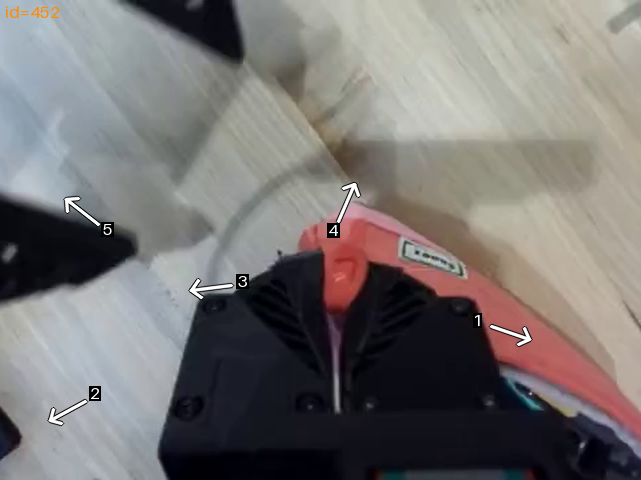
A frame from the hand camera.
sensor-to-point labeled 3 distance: 32 centimeters
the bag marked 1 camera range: 20 centimeters
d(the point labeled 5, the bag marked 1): 28 centimeters
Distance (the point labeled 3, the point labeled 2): 14 centimeters
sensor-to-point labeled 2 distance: 34 centimeters
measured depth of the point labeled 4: 30 centimeters
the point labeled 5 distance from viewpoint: 32 centimeters
